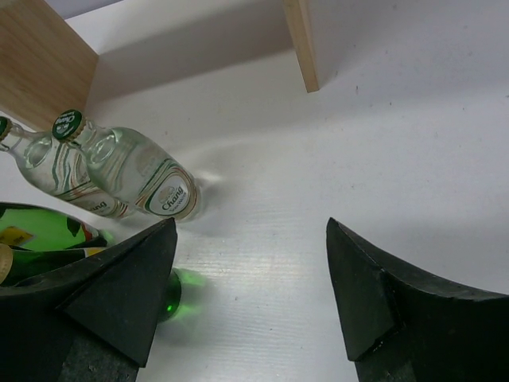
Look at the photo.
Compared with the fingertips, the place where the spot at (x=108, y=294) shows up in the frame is lower.
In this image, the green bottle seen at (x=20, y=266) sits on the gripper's left.
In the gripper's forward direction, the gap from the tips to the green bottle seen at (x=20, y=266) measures 0.9 centimetres.
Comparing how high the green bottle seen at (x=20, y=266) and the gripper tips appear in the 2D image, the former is lower.
